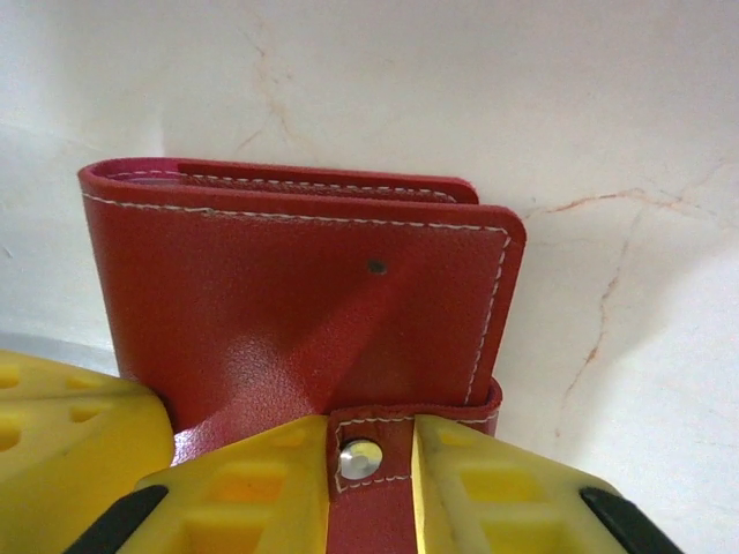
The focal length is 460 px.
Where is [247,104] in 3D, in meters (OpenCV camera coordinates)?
(-0.022, -0.031, 0.082)

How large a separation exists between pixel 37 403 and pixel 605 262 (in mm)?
105

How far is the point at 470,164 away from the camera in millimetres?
82

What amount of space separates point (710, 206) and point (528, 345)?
4.2 cm

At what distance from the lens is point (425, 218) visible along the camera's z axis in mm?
72

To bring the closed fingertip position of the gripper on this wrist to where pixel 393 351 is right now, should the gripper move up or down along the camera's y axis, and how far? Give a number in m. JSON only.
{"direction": "up", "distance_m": 0.020}

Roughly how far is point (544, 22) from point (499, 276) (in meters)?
0.041

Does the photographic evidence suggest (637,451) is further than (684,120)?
Yes

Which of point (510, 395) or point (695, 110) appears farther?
point (510, 395)

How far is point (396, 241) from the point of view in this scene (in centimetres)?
7.3

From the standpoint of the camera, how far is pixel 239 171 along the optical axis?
8.4 cm

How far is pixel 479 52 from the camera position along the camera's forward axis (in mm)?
75

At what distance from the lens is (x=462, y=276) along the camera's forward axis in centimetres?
7.6

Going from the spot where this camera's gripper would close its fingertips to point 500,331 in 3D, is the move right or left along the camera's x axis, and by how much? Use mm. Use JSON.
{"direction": "right", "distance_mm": 23}

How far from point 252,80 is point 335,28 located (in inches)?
0.68

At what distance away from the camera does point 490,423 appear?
0.297 feet

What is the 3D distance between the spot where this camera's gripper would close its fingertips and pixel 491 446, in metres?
0.027

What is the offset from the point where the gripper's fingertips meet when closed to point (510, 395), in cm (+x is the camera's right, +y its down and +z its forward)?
(3.1, -0.7, 0.9)

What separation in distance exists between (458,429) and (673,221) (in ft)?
0.180

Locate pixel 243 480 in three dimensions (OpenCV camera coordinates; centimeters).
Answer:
(-2.0, 3.2, 7.2)

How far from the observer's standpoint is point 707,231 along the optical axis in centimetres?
8.2

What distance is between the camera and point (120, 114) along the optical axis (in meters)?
0.086

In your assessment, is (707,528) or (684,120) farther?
(707,528)

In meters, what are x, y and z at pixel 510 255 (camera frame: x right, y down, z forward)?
(0.024, -0.004, 0.074)

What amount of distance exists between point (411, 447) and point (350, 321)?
0.101 ft
